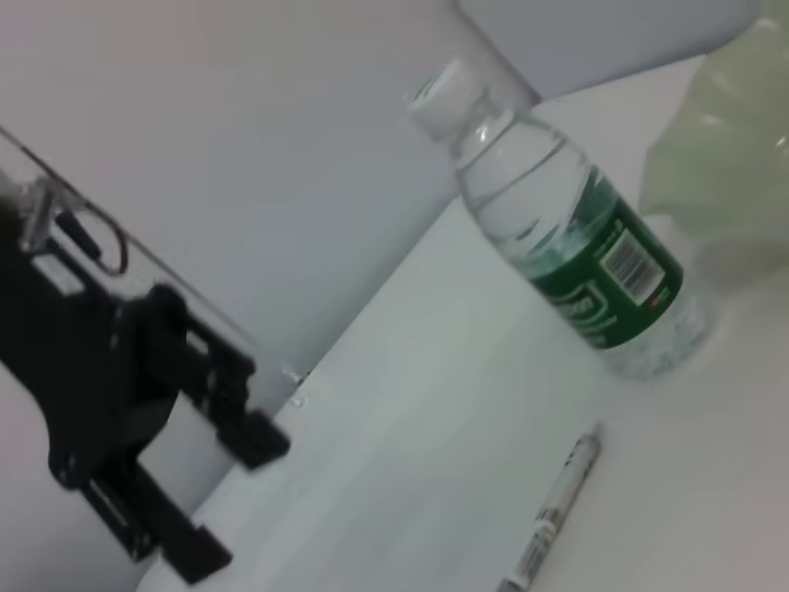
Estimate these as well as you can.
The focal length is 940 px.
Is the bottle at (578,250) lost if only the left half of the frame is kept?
yes
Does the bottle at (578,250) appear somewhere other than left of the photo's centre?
yes
